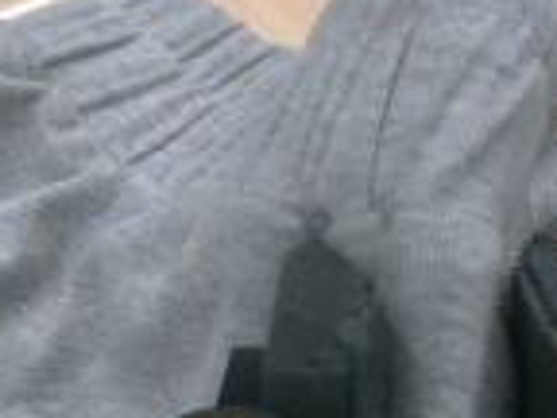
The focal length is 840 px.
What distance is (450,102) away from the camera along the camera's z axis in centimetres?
9.9

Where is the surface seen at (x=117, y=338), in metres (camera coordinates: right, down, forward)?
(-0.030, 0.024, 0.160)

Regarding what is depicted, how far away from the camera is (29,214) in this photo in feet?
0.543

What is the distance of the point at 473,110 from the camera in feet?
0.320

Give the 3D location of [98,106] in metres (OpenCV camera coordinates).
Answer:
(-0.036, -0.021, 0.177)

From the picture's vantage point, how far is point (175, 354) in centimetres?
15.0

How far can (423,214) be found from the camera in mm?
91

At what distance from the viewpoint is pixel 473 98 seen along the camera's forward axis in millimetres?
99

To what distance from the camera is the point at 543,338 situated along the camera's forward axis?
7.8 cm

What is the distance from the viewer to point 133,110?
0.178 m

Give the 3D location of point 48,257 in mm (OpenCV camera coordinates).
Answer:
(-44, 9, 166)

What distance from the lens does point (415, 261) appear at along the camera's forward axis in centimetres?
8.8
